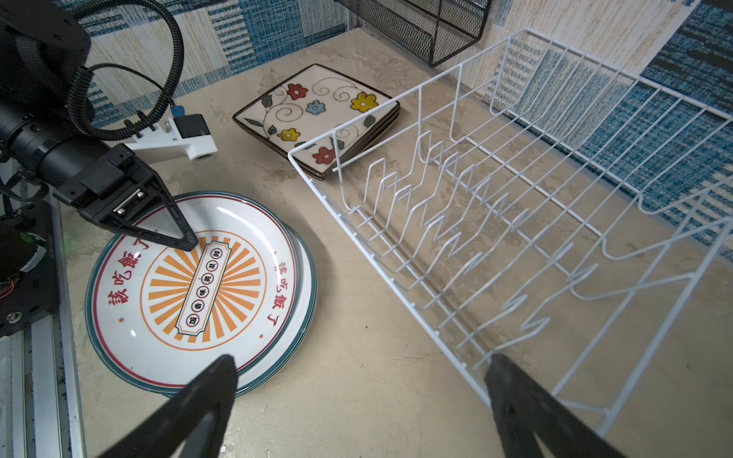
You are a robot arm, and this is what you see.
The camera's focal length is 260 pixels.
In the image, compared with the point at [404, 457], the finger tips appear higher.
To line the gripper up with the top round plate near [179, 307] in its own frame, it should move 22.1 cm left and 13.1 cm down.
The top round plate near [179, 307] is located 30.8 cm from the end effector's fingertips.
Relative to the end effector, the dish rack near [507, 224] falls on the right.
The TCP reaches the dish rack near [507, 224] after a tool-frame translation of 20.9 cm right, 7.7 cm down and 27.6 cm forward.
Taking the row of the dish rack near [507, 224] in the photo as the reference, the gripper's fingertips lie below it.
